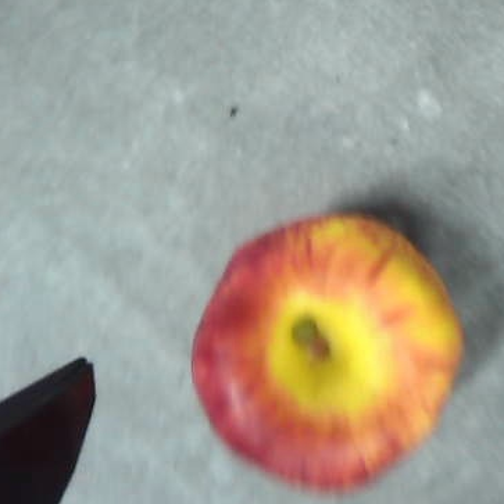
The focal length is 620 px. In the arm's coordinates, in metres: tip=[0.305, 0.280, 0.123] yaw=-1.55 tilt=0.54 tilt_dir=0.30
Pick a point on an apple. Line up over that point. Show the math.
Apple: at (326, 345)
Spot straight below the gripper: (333, 364)
Offset right in the picture ≈ -0.002 m
Offset up in the picture ≈ 0.004 m
Picture right, in the arm's axes = (cos(yaw), sin(yaw)) = (cos(-1.55), sin(-1.55)) = (0.021, -1.000)
Picture up, in the arm's axes = (-sin(yaw), cos(yaw)) = (1.000, 0.021)
Move = offset right × picture right + offset up × picture up = -0.002 × (0.021, -1.000) + 0.004 × (1.000, 0.021) = (0.004, 0.002) m
Target = tip + move = (0.305, 0.280) + (0.004, 0.002) = (0.309, 0.282) m
Distance to move = √(0.004² + 0.002²) = 0.004 m
Lined up already (within 0.02 m)? 0.004 < 0.02, so yes
